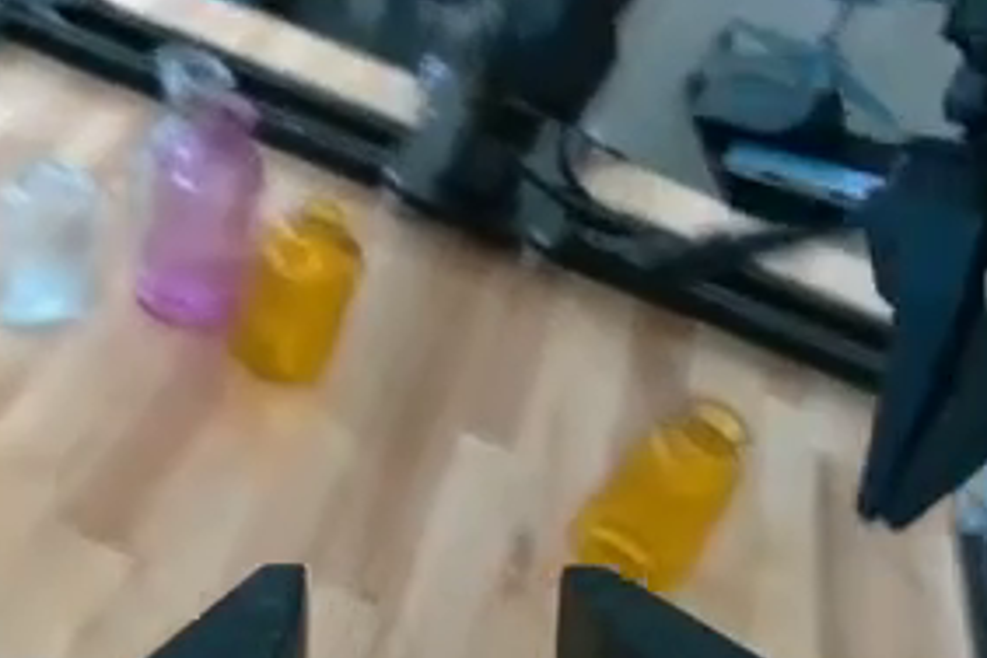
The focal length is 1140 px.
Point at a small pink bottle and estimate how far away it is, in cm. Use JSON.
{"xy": [204, 159], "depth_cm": 60.6}
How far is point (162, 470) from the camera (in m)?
0.578
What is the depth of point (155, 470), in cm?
57.7
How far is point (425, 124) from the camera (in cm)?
82.1
